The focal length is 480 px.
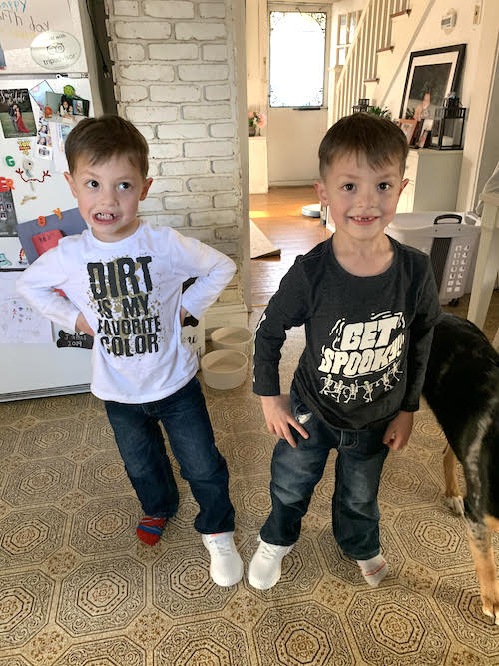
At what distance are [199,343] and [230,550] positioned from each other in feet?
3.67

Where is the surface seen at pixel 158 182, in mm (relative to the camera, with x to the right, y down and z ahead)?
(-431, -711, 2262)

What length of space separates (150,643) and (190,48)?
7.14 feet

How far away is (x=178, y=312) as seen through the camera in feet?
4.00

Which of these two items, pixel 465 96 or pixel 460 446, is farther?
pixel 465 96

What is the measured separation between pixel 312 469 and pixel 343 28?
6.60 meters

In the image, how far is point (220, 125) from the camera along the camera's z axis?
221cm

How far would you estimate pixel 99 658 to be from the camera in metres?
1.13

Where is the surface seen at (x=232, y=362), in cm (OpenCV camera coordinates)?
(-8, 15, 233)

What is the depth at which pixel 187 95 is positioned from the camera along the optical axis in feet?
7.03

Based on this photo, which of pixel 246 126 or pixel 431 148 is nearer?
pixel 246 126

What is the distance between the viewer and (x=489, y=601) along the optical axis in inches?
45.9

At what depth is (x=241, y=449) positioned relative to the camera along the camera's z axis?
5.91ft

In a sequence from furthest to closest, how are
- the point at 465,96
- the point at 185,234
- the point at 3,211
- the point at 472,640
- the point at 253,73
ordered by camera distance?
the point at 253,73
the point at 465,96
the point at 185,234
the point at 3,211
the point at 472,640

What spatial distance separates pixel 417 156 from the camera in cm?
323

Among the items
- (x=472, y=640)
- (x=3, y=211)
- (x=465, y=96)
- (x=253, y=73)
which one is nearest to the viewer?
(x=472, y=640)

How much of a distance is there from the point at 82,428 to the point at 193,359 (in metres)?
0.92

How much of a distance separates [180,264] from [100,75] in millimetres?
1547

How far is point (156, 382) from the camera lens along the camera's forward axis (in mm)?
1185

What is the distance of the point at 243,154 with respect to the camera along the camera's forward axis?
252 centimetres

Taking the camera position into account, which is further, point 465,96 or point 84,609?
point 465,96

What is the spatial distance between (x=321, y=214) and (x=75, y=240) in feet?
13.8

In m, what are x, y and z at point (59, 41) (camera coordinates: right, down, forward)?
(-0.64, -0.98, 1.61)
